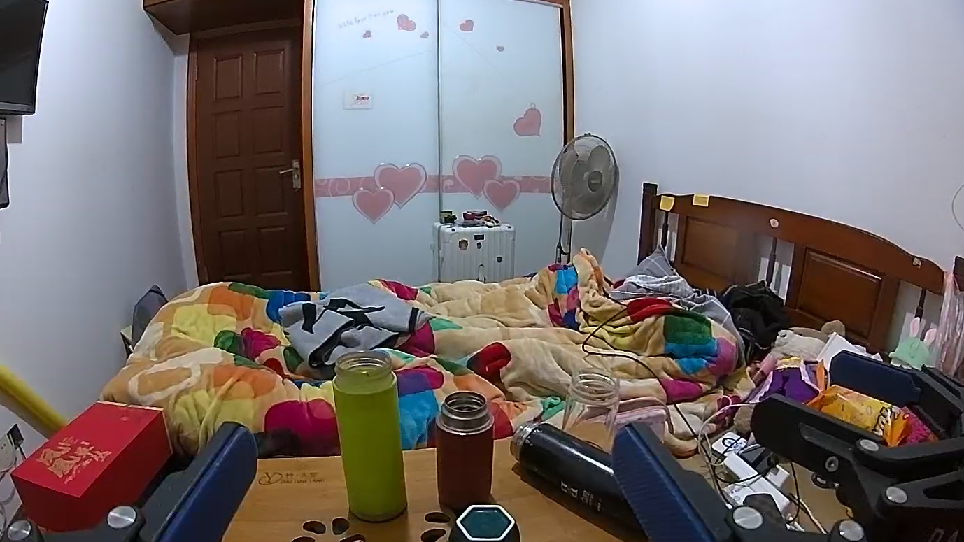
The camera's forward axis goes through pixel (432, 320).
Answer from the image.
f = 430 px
[request] Where in 3D space is the green bottle, relative to the camera? Use the camera axes x right, y down, z forward and give the answer in centimetres.
[reply] (-6.4, 9.8, 38.5)
